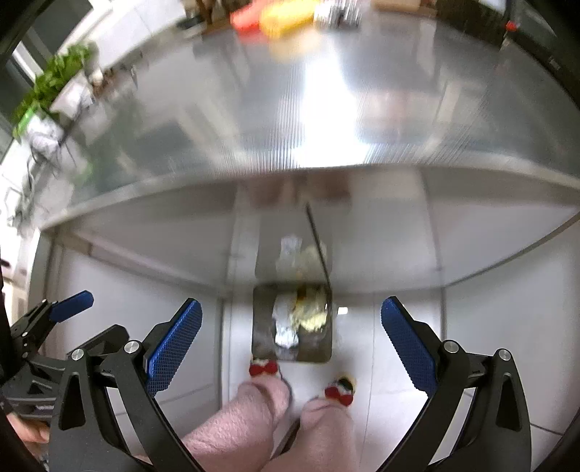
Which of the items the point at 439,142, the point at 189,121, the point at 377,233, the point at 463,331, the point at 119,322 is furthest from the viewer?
the point at 463,331

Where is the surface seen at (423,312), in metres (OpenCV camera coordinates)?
(0.519, 0.286, 0.721)

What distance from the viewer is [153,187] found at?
116 mm

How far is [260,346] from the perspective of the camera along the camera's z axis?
53.7 cm

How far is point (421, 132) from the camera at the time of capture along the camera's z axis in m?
0.09

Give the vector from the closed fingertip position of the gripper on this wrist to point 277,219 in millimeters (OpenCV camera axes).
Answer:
(-10, -51, 41)

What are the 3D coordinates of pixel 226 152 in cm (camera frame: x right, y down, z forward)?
(-3.4, -4.6, 11.0)

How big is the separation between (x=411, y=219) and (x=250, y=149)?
13.1 cm

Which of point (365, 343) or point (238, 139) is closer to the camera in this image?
point (238, 139)

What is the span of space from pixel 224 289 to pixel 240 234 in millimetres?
734

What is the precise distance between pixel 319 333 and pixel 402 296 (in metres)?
0.45

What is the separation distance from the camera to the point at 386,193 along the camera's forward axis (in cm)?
11.8

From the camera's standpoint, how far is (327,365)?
756mm

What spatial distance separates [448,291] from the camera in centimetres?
66.1

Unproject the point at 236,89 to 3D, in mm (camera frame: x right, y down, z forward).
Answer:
(-39, -109, 133)

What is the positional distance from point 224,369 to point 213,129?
979 mm

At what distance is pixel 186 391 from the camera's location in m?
0.58

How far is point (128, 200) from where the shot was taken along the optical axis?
0.12 metres

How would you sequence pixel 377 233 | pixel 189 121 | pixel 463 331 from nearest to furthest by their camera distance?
pixel 189 121
pixel 377 233
pixel 463 331

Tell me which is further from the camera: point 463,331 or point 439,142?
point 463,331

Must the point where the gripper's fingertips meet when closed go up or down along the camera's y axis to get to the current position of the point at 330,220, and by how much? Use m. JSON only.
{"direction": "up", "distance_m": 0.050}

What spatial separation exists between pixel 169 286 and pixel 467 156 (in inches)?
26.98

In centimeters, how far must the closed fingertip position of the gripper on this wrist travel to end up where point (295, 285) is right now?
45.5

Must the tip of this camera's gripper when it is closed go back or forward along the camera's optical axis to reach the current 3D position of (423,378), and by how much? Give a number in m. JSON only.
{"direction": "back", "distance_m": 0.070}

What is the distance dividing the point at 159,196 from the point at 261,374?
817mm

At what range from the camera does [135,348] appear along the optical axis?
0.06m

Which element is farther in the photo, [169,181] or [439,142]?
[169,181]
